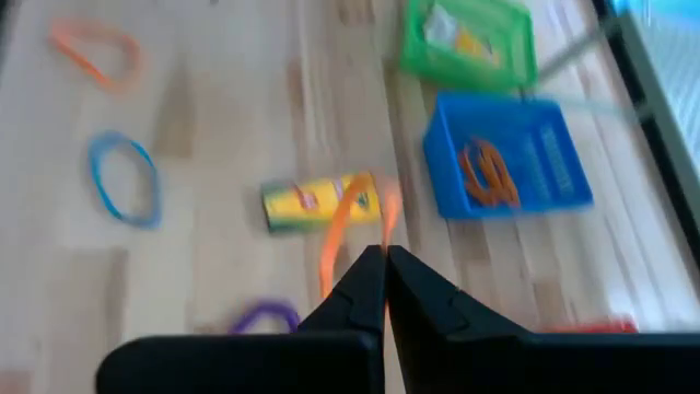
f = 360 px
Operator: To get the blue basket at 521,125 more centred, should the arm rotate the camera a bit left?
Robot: No.
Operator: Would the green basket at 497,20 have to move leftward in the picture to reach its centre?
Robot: Yes.
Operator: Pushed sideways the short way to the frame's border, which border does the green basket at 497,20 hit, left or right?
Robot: Right.
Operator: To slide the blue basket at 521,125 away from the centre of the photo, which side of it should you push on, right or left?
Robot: Left.
